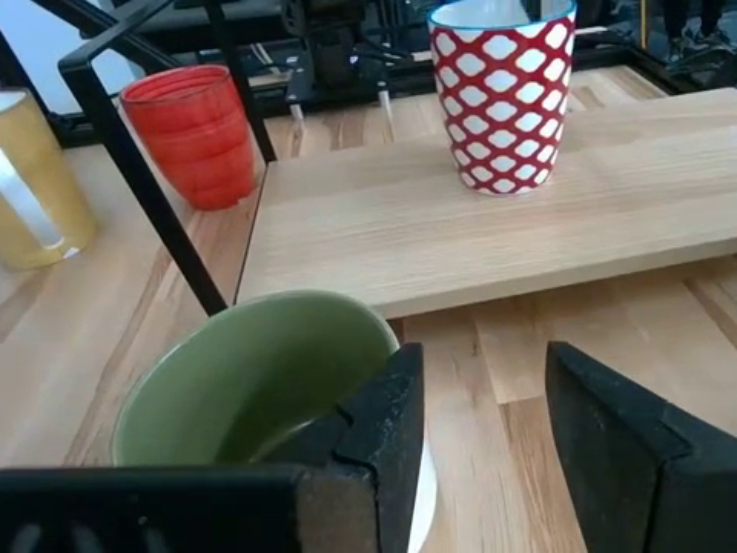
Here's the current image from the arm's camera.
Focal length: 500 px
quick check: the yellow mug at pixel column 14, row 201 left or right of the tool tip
left

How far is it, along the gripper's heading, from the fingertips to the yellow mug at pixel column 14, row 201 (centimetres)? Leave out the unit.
24.3

